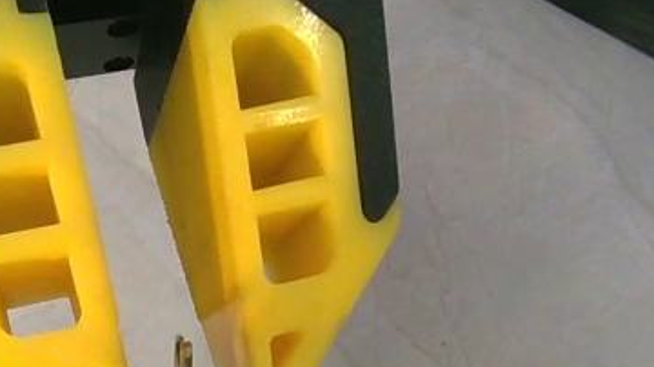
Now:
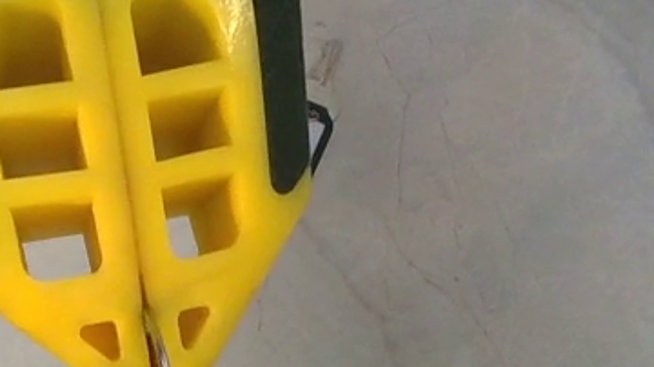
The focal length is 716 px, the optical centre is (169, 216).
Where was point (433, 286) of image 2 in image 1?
[421, 350]
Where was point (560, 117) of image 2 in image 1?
[538, 186]
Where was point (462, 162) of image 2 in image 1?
[446, 230]
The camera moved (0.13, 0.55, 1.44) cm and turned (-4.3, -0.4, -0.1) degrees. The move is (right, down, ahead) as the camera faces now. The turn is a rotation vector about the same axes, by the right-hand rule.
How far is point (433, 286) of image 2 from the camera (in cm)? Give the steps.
Match in image 1: (421, 350)
Lens distortion: small
With the camera's turn undone = (421, 350) rotated by (4.3, 0.4, 0.1) degrees = (424, 296)
Shift in y = 296 - 286 = 10 px
Pixels from centre = 296 - 216 = 80 px
Depth = (focal length × move down - pixels from centre × move ahead) / shift = (716 × 0.55 - 80 × 1.44) / 10 = (393.8 - 115.2) / 10 = 278.6 / 10 = 27.9 cm
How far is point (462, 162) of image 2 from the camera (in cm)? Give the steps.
Match in image 1: (446, 230)
Lens distortion: small
With the camera's turn undone = (446, 230) rotated by (4.3, 0.4, 0.1) degrees = (452, 177)
Shift in y = 177 - 162 = 15 px
Pixels from centre = 177 - 216 = -39 px
Depth = (focal length × move down - pixels from centre × move ahead) / shift = (716 × 0.55 - (-39) × 1.44) / 15 = (393.8 - (-56.16)) / 15 = 449.96 / 15 = 30.0 cm
